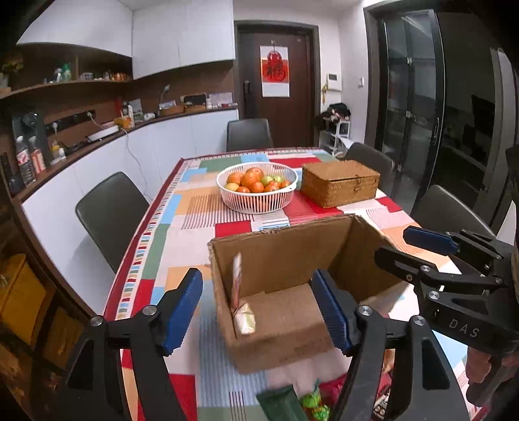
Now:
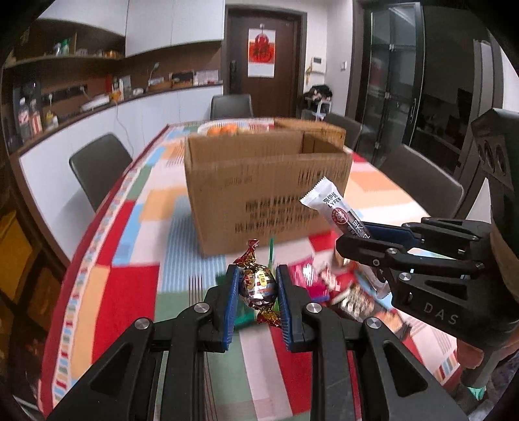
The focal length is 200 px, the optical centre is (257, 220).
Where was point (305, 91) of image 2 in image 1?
[322, 110]
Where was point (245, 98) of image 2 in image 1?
[262, 124]
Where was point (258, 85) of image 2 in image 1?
[274, 105]
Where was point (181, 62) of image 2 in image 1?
[192, 84]
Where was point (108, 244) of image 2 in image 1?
hidden
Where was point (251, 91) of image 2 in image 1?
[267, 114]
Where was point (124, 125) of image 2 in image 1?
[135, 156]
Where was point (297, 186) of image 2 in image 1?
hidden
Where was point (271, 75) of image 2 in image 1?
[287, 95]
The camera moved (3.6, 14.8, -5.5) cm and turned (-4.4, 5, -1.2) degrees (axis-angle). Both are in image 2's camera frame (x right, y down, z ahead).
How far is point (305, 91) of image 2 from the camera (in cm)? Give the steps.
In image 1: (322, 110)
Lens distortion: too large to triangulate
Depth by eye: about 204.5 cm
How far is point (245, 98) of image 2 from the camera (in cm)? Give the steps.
In image 1: (262, 124)
Lens distortion: too large to triangulate
Depth by eye: about 158.9 cm
